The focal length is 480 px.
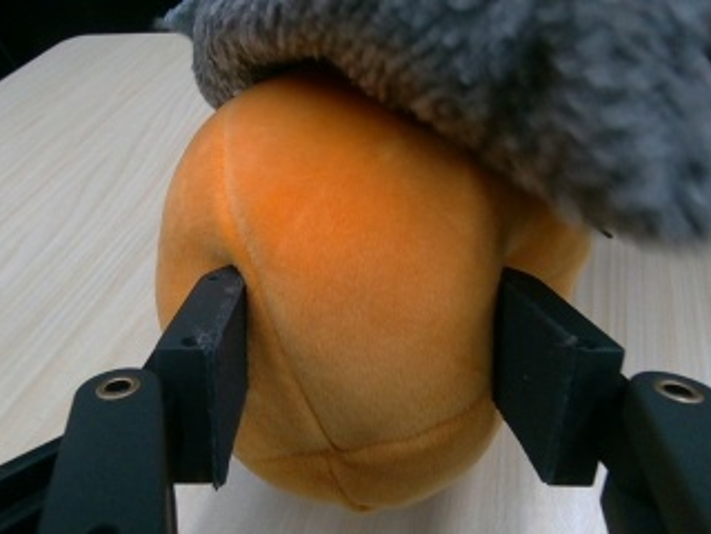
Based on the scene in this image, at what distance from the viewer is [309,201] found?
0.281ft

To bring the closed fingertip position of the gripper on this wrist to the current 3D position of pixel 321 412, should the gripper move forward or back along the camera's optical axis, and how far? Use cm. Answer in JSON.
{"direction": "back", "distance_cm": 2.7}

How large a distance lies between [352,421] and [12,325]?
229 mm

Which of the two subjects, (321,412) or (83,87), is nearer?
(321,412)

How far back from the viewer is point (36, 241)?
0.279 metres

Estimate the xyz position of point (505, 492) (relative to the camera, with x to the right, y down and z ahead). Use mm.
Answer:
(49, 75, 163)

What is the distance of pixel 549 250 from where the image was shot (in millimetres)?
106

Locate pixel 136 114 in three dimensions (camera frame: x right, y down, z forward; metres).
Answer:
(-0.176, -0.122, 0.375)

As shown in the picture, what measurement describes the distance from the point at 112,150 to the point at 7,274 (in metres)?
0.123

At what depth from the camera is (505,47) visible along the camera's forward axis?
8.8 centimetres

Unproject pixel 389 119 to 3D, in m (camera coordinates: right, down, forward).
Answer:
(0.006, -0.028, 0.092)

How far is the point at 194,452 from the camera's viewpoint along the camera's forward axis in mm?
72

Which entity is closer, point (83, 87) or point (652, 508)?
point (652, 508)

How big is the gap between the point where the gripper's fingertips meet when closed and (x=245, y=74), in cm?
6.9

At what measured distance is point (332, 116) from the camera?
93mm

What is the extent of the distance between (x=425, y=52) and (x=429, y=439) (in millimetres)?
74

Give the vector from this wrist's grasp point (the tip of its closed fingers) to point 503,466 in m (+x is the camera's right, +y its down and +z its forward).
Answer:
(0.049, 0.061, 0.055)

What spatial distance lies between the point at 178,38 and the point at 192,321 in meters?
0.492

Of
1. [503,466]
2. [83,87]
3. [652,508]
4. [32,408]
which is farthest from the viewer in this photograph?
[83,87]

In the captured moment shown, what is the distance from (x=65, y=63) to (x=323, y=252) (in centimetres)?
53.0

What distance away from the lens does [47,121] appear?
38.9cm

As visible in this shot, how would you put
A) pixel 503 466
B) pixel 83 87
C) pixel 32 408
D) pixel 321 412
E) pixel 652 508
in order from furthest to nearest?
pixel 83 87, pixel 32 408, pixel 503 466, pixel 321 412, pixel 652 508

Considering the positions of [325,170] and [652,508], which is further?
[325,170]

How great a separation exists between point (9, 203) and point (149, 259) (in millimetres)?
139

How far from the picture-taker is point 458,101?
3.81 inches

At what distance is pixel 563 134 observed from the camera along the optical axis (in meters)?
0.088

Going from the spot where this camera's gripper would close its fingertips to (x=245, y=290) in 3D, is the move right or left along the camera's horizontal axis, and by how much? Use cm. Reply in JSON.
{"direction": "left", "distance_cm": 2.2}
